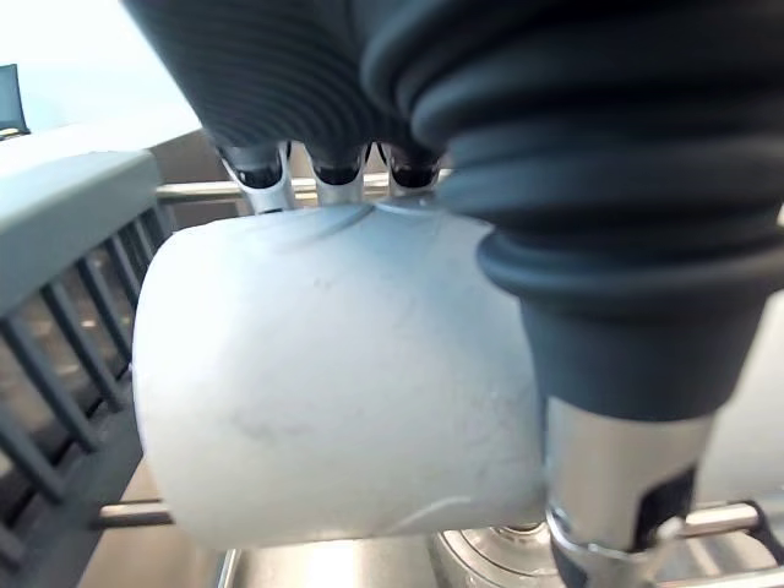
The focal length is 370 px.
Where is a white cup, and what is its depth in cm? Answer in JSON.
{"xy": [331, 381], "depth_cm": 7.9}
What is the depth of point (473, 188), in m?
0.056
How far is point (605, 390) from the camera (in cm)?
6.1
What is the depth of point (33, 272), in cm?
12.0
